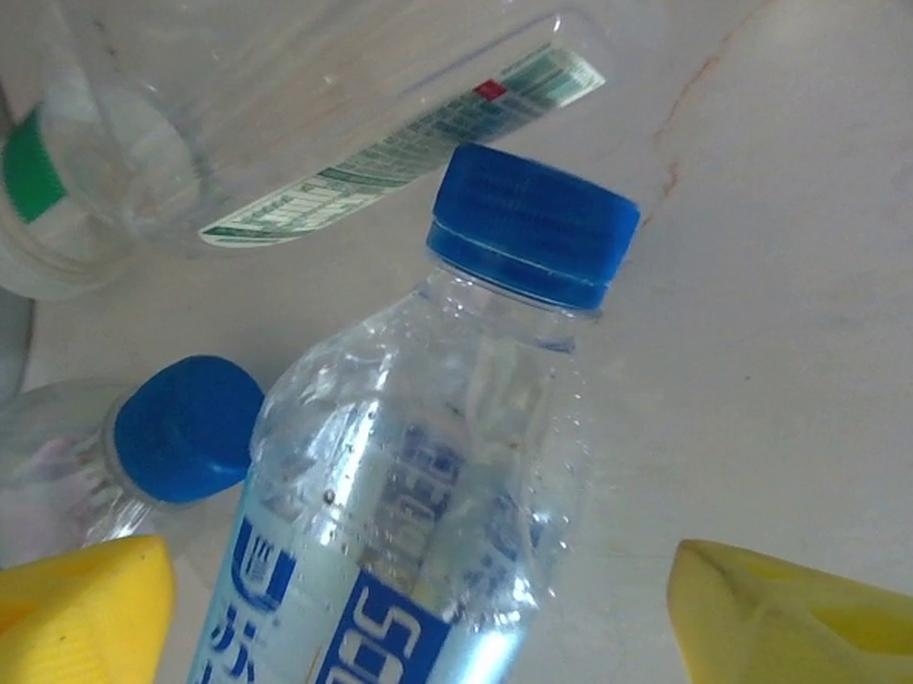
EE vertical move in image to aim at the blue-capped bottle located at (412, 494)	up
